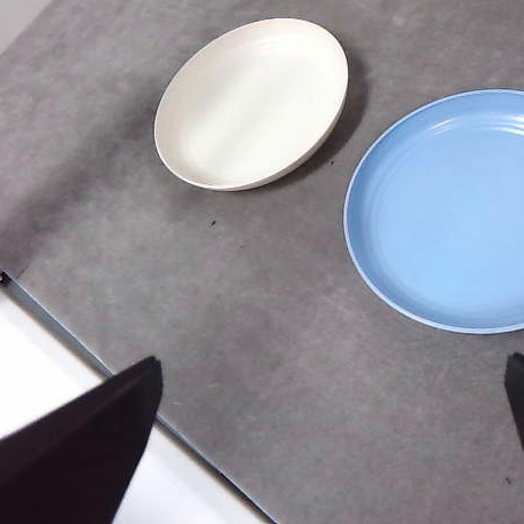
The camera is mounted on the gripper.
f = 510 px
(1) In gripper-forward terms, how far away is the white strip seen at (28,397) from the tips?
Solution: 10.5 inches.
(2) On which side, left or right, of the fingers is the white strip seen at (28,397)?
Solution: Left.
